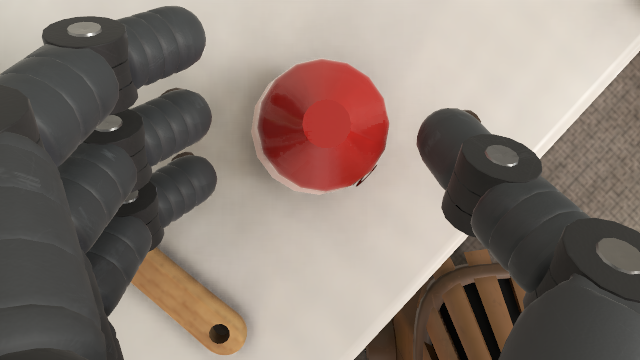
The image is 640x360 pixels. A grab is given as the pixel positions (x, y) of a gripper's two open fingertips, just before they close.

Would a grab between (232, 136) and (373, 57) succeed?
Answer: Yes

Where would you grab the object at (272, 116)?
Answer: [[271, 45], [366, 207]]

